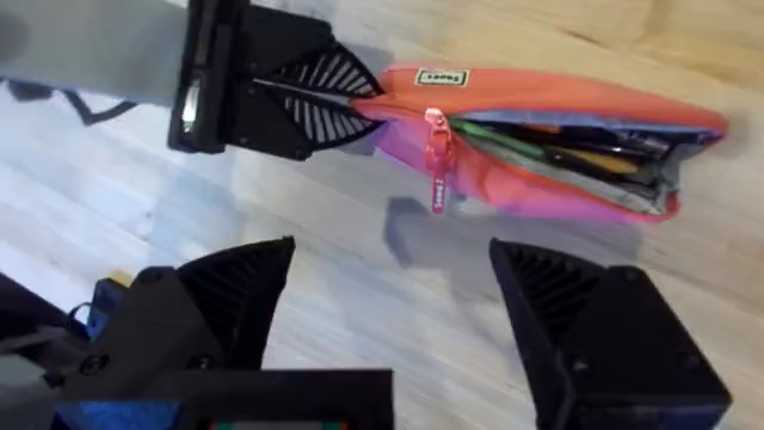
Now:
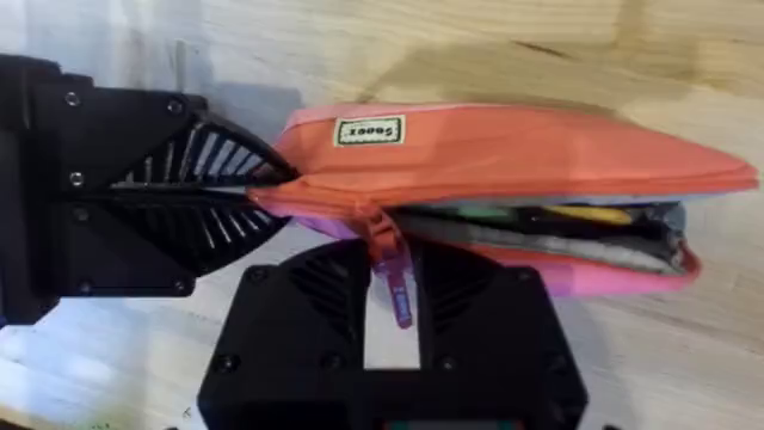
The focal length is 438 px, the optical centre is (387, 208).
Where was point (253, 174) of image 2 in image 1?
[357, 91]
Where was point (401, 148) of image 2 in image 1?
[464, 88]
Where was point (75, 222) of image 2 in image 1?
[246, 95]
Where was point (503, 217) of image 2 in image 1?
[532, 152]
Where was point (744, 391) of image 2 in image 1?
[728, 345]
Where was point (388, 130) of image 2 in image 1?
[456, 78]
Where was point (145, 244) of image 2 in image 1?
[285, 114]
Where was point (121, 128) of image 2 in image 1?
[288, 34]
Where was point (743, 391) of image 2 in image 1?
[727, 345]
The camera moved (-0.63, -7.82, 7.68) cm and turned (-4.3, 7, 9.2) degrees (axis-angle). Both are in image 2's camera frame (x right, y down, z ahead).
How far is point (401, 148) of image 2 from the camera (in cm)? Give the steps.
Same point in image 1: (464, 88)
Lens distortion: small
Corrected for the turn = (464, 88) rotated by (4.3, -7, -9.2) degrees = (388, 47)
Parallax in y = 47 - 148 = -101 px
Pixels from centre = 47 - 208 = -161 px
Depth = (focal length · move down - pixels from centre · move ahead) / parallax = (438 · (-7.82) - (-161) · 7.68) / (-101) = (-3425.16 - (-1236.48)) / (-101) = -2188.68 / (-101) = 21.7 cm
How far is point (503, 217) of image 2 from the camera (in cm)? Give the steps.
Same point in image 1: (532, 152)
Lens distortion: small
Corrected for the turn = (532, 152) rotated by (4.3, -7, -9.2) degrees = (463, 103)
Parallax in y = 103 - 217 = -114 px
Pixels from centre = 103 - 208 = -105 px
Depth = (focal length · move down - pixels from centre · move ahead) / parallax = (438 · (-7.82) - (-105) · 7.68) / (-114) = (-3425.16 - (-806.4)) / (-114) = -2618.76 / (-114) = 23.0 cm
